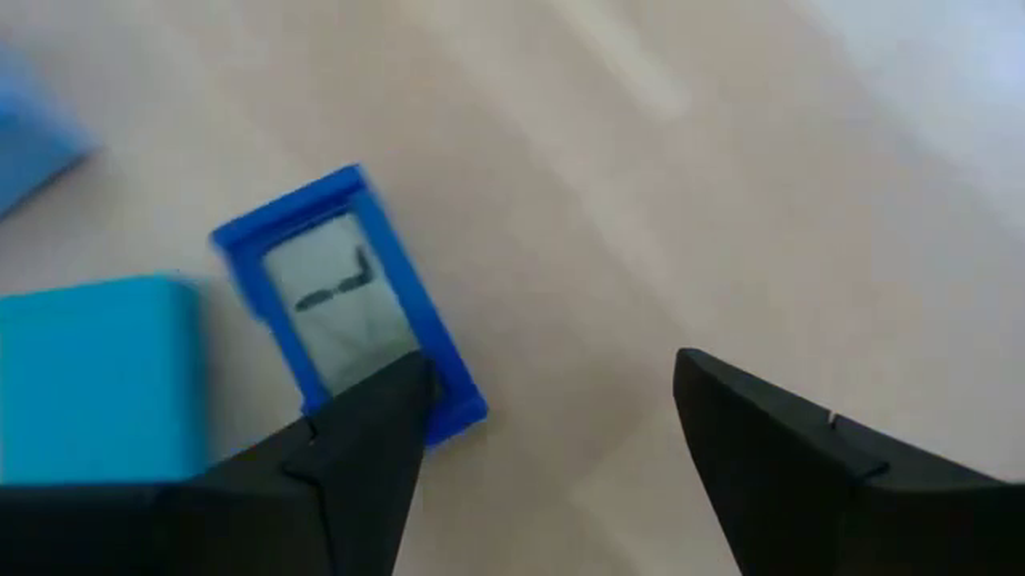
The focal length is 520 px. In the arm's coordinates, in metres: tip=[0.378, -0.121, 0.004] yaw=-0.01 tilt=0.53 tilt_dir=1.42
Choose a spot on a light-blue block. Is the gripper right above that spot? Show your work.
Light-blue block: pixel (101, 341)
Where the gripper would land: (547, 374)
Gap right in the image ≈ -0.092 m
Gap up in the image ≈ 0.006 m
Image right, in the arm's axes = (cos(yaw), sin(yaw)) = (cos(-0.01), sin(-0.01)) = (1.000, -0.010)
Image up, in the arm's axes = (-sin(yaw), cos(yaw)) = (0.010, 1.000)
Move = gap right × image right + gap up × image up = -0.092 × (1.000, -0.010) + 0.006 × (0.010, 1.000) = (-0.092, 0.007) m
Target = tip + move = (0.378, -0.121) + (-0.092, 0.007) = (0.286, -0.114) m
Distance to move = √((-0.092)² + 0.007²) = 0.092 m
Lined up (within 0.02 m)? 0.092 ≥ 0.02, so no
